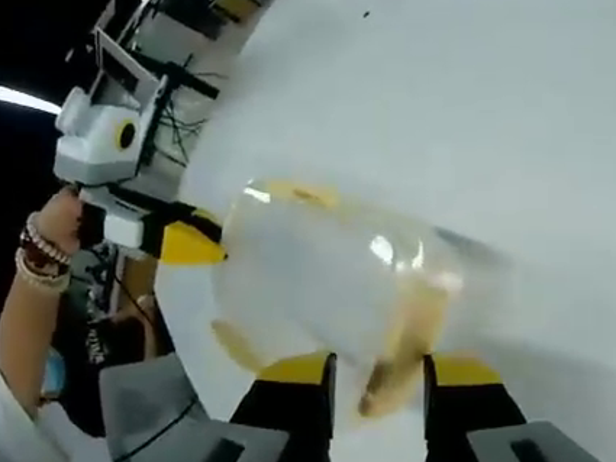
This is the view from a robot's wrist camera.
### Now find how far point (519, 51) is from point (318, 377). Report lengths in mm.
About 237 millimetres

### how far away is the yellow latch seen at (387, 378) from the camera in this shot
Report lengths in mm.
About 111 millimetres

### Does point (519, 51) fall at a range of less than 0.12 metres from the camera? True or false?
False

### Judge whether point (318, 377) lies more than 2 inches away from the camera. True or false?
True

